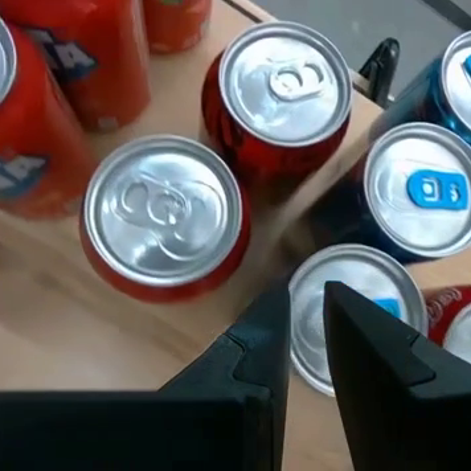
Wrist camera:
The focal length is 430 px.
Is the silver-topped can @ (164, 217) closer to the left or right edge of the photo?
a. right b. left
b

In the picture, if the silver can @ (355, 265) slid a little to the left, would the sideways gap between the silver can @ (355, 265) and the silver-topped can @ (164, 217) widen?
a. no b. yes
a

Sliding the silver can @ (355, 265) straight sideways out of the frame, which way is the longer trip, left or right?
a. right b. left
b

